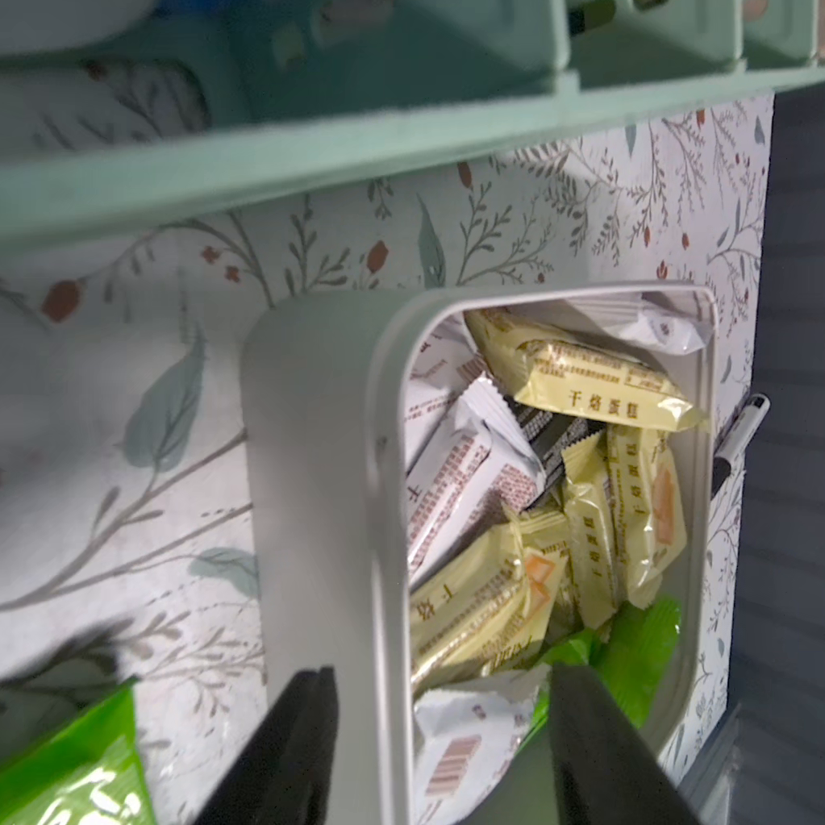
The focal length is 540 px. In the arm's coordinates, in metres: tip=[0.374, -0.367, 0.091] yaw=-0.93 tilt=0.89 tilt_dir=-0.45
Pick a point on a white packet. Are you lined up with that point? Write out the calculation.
White packet: at (471, 718)
Where the gripper would land if lowered straight down: (235, 572)
Error right in the image ≈ 0.059 m
Error up in the image ≈ -0.054 m
Image right, in the arm's axes = (cos(yaw), sin(yaw)) = (cos(-0.93), sin(-0.93)) = (0.598, -0.802)
Image up, in the arm's axes = (-sin(yaw), cos(yaw)) = (0.802, 0.598)
Move = error right × image right + error up × image up = 0.059 × (0.598, -0.802) + (-0.054) × (0.802, 0.598) = (-0.008, -0.080) m
Target = tip + move = (0.374, -0.367) + (-0.008, -0.080) = (0.366, -0.447) m
Distance to move = √((-0.008)² + (-0.080)²) = 0.080 m
Lined up (within 0.02 m)? 0.080 ≥ 0.02, so no
